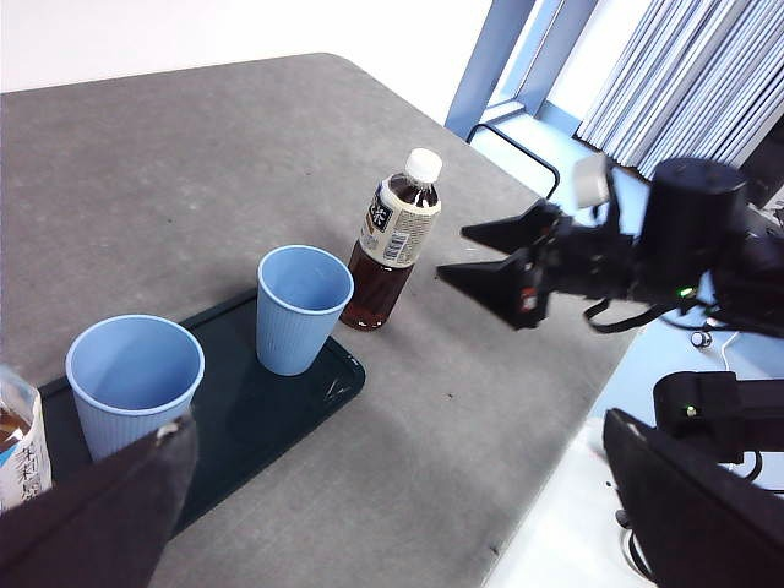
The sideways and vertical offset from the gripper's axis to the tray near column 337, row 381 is 6.6 centimetres left and 20.8 centimetres down.
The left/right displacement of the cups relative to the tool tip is 20.4 centimetres left.
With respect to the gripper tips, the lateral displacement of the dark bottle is 1.0 centimetres left.
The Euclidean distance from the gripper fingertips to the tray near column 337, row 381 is 44.9 centimetres.
